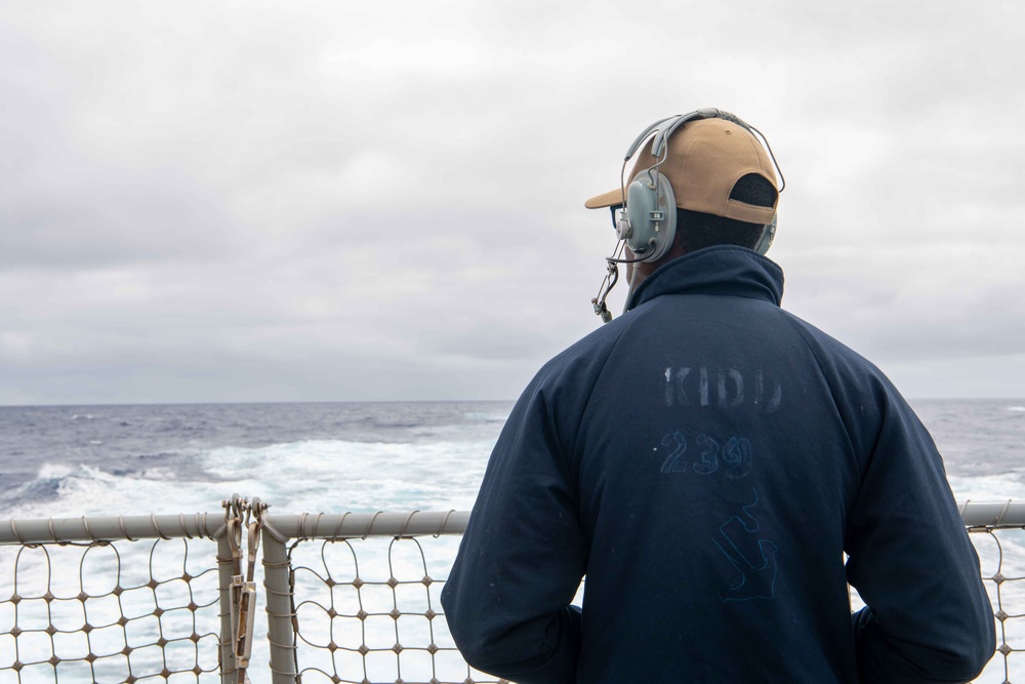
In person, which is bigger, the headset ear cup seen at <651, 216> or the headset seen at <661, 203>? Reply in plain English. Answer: I'd go with the headset.
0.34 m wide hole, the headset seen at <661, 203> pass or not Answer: yes
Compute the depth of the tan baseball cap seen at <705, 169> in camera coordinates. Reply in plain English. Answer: Approximately 1.55 m.
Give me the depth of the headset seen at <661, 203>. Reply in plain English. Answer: I'd estimate 1.56 m.
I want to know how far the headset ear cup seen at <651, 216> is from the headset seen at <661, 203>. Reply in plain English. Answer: It comes to 0.02 m.
